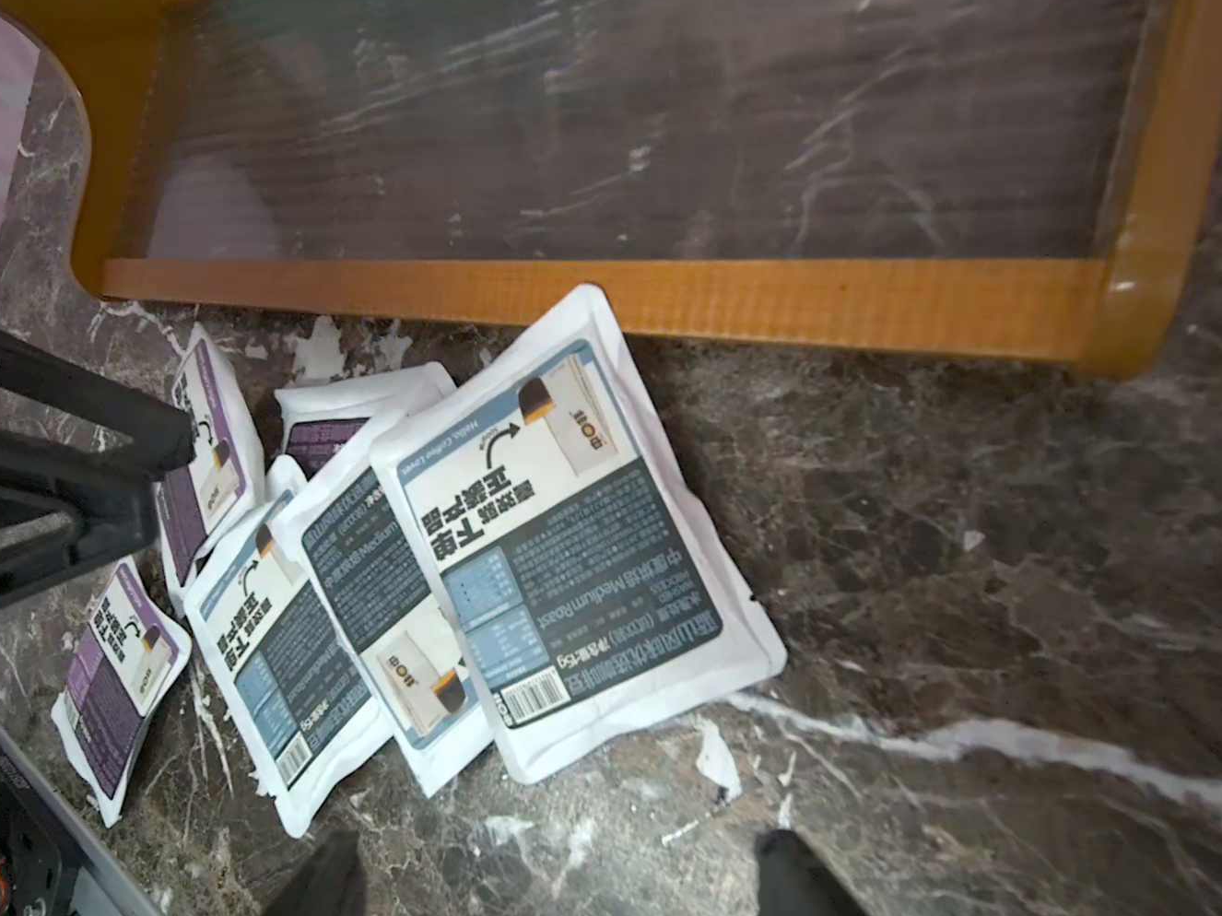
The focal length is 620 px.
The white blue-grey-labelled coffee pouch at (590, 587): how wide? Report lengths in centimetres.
For the white blue-grey-labelled coffee pouch at (590, 587), the width is 8.8 centimeters.
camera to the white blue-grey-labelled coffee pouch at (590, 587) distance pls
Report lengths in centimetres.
The white blue-grey-labelled coffee pouch at (590, 587) lies at roughly 19.0 centimeters from the camera.
